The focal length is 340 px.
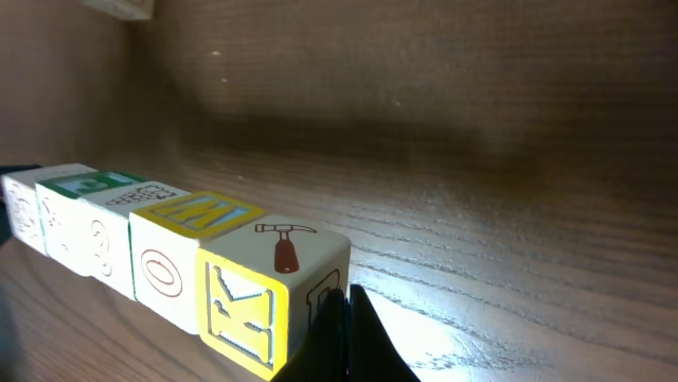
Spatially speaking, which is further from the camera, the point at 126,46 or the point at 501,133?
the point at 126,46

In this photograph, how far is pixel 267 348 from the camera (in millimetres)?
84

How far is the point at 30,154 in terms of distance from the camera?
0.964 feet

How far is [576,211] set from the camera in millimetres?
132

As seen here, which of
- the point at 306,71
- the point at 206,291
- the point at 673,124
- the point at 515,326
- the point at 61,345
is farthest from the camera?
the point at 61,345

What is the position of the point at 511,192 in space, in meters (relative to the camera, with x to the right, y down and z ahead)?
(0.073, 0.001, 0.142)

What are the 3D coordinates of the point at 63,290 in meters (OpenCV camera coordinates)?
(-0.225, 0.083, 0.281)

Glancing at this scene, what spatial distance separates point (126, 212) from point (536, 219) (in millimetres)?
152

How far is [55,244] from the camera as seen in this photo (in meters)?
0.135

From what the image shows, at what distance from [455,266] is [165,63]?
21.2 cm

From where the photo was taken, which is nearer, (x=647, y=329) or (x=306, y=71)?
(x=647, y=329)

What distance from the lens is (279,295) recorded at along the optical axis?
8.0 cm

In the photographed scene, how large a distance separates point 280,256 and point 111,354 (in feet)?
0.827

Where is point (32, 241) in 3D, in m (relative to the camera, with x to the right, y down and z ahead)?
(-0.129, 0.022, 0.145)

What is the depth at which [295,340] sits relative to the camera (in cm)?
8.4

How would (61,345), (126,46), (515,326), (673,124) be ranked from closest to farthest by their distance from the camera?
(673,124) < (515,326) < (126,46) < (61,345)

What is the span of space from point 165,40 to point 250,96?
8.0 cm

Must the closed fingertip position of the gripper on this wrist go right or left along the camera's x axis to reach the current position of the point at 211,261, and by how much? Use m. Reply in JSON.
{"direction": "left", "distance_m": 0.032}

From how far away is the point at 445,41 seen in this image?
15.0cm

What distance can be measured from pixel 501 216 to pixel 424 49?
8.1 cm

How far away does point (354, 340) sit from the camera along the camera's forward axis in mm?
65

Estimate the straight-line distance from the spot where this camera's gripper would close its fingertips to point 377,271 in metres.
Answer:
0.076

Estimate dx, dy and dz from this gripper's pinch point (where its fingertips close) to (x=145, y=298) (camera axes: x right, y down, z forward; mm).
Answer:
(-60, 0, 14)

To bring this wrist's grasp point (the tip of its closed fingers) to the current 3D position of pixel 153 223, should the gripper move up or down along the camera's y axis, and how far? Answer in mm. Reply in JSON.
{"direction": "up", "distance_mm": 25}

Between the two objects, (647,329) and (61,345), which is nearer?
(647,329)

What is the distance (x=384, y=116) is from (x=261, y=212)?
0.079 metres

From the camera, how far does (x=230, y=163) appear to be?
0.664ft
